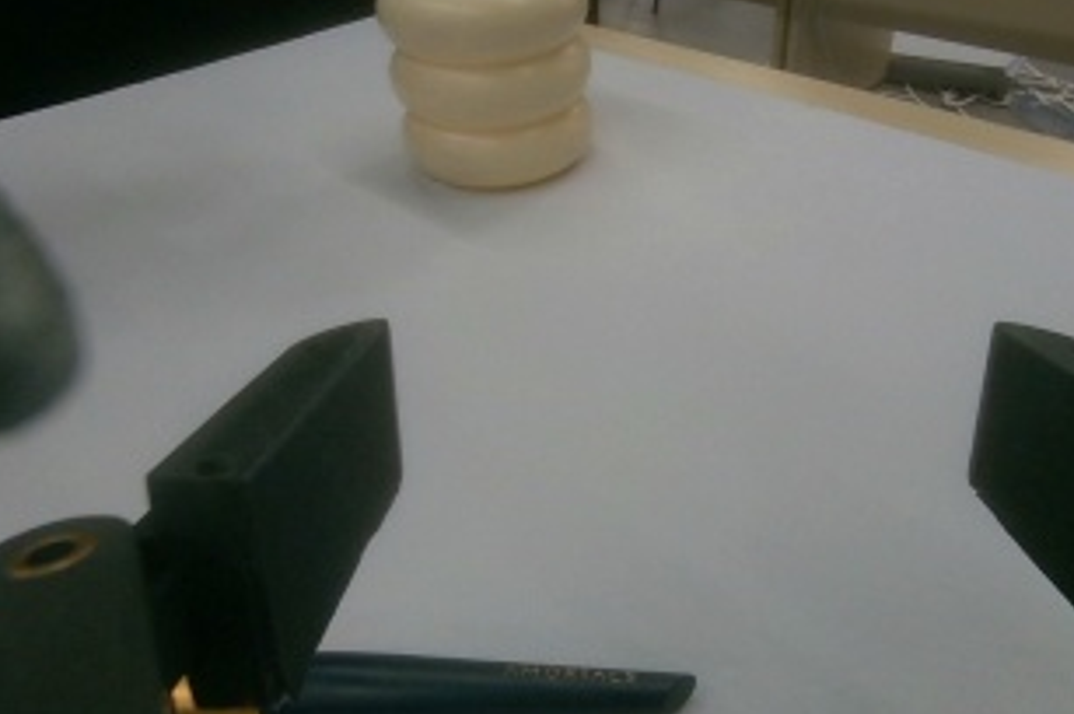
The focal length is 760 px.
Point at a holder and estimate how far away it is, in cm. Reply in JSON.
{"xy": [488, 68], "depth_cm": 35.5}
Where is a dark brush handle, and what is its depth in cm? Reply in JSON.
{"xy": [488, 687], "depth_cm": 17.8}
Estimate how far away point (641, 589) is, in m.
0.21
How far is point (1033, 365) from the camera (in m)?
0.09
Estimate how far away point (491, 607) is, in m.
0.21
